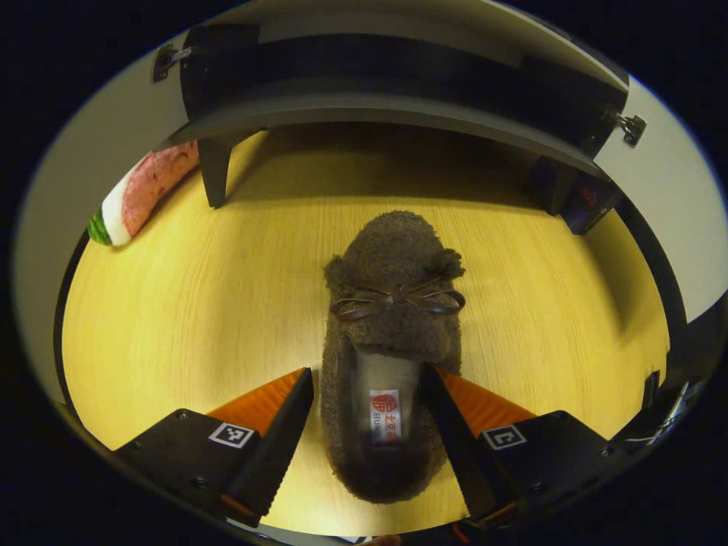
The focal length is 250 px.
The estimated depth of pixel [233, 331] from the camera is 17.1 centimeters.
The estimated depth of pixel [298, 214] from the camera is 23.7 centimeters.
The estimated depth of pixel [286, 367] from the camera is 16.3 centimeters.
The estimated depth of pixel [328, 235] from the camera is 22.6 centimeters.
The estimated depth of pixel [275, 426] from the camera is 7.9 centimeters.
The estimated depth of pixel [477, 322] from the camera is 19.1 centimeters.
